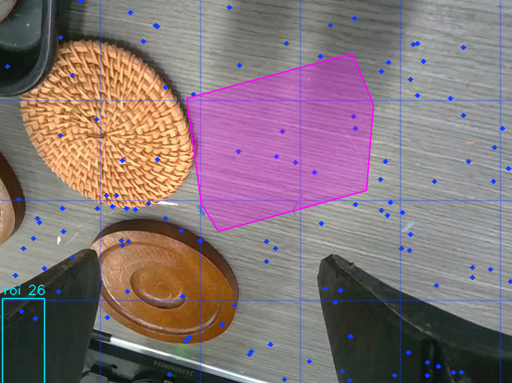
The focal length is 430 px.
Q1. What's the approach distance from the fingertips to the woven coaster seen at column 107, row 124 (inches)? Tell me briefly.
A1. 3.9 inches more.

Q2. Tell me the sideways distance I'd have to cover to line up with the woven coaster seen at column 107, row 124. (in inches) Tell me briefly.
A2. Looks like 2.2 inches left.

